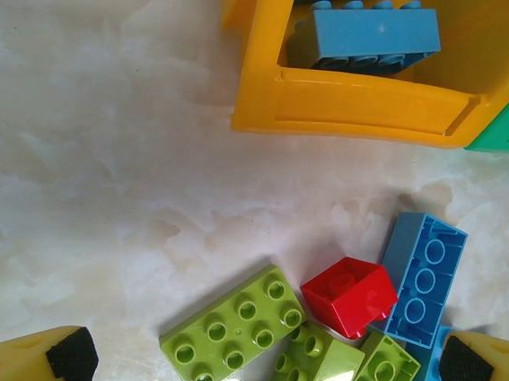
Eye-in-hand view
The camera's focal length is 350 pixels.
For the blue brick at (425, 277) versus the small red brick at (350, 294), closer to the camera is the small red brick.
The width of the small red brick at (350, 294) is 1.6 inches.
